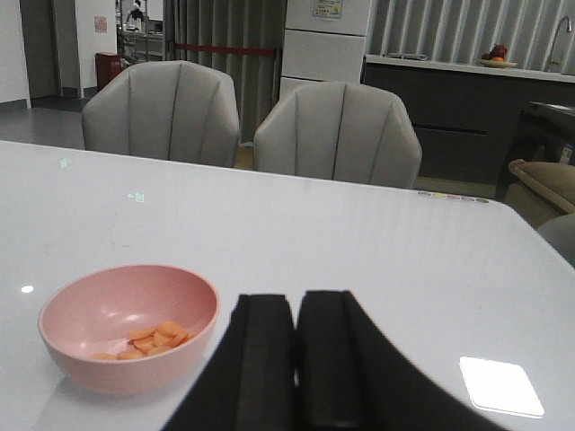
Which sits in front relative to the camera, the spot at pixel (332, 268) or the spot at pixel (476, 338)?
The spot at pixel (476, 338) is closest.
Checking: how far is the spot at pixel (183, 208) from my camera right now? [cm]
70.6 cm.
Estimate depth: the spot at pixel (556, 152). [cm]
It's roughly 172.0 cm from the lens.
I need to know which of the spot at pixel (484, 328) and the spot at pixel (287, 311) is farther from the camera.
The spot at pixel (484, 328), it's more distant.
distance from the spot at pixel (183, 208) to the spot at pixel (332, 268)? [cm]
Roughly 27.4 cm.
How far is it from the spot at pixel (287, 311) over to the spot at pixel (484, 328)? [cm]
43.0 cm
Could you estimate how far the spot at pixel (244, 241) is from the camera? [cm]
The depth is 61.3 cm.
